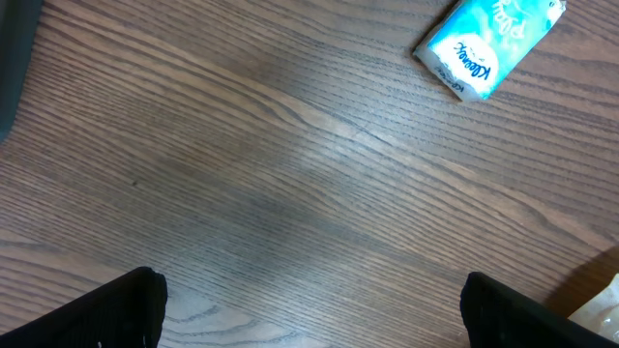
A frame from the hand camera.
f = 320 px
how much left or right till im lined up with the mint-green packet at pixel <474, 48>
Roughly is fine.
It's 10 cm right.
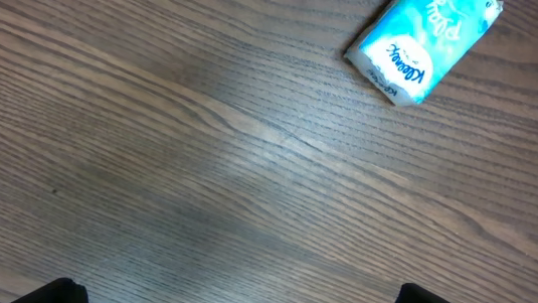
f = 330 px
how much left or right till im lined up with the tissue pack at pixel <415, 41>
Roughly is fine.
It's 10 cm right.
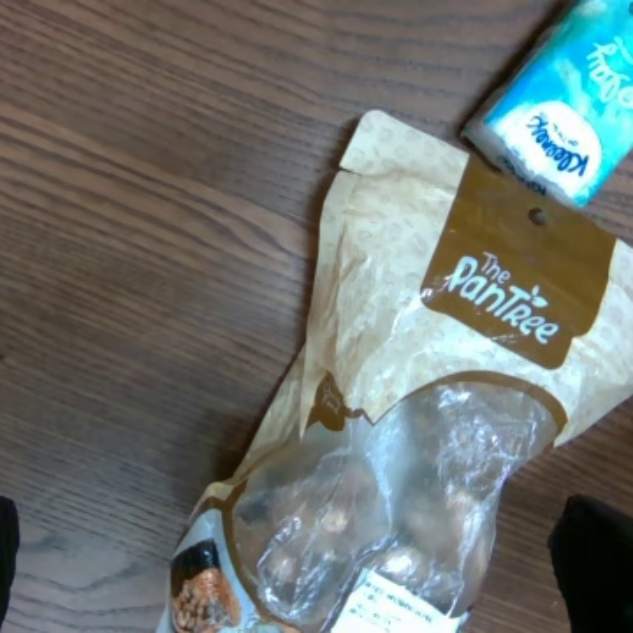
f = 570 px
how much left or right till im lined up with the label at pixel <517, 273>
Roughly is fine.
It's 9 cm right.
